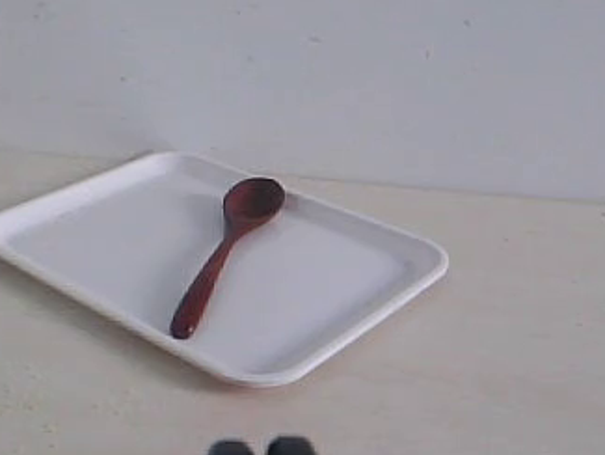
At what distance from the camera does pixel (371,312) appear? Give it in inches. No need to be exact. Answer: 21
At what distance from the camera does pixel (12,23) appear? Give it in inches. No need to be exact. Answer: 26
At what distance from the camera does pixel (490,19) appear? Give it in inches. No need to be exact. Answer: 24
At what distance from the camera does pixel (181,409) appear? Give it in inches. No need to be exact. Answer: 17
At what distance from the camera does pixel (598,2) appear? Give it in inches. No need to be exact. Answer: 24
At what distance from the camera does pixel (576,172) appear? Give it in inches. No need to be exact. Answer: 26
